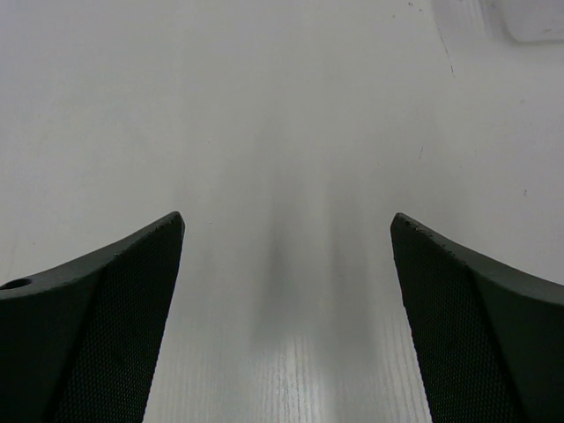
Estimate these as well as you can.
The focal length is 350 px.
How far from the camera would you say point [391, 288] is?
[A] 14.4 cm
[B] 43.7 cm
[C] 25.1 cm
[C]
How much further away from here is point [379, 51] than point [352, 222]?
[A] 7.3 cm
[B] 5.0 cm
[A]
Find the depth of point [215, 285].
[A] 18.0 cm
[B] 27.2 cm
[B]
